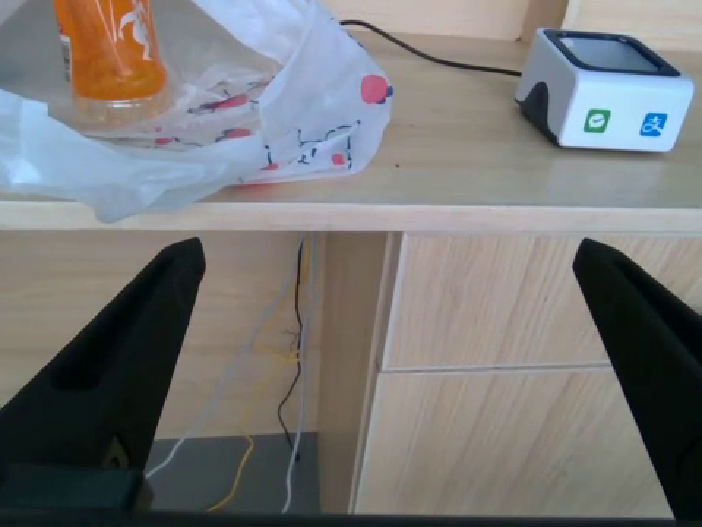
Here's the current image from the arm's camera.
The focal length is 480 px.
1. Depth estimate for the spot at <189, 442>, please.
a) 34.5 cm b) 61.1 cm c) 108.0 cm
c) 108.0 cm
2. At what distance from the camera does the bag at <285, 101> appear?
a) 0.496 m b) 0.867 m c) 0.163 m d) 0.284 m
d) 0.284 m
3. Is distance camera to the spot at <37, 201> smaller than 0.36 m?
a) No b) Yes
b) Yes
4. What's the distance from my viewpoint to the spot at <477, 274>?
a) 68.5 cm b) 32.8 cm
b) 32.8 cm
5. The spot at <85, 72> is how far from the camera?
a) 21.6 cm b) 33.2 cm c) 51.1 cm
b) 33.2 cm
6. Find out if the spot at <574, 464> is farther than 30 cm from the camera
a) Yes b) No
a) Yes
